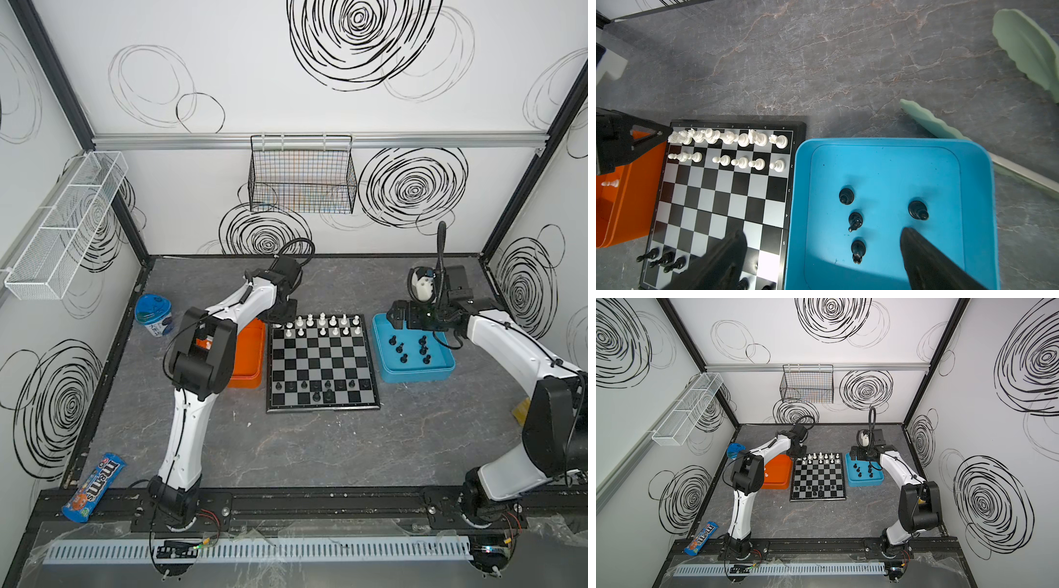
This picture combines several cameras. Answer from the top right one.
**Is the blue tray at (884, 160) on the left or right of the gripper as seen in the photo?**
right

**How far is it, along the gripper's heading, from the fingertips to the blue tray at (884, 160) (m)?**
0.115

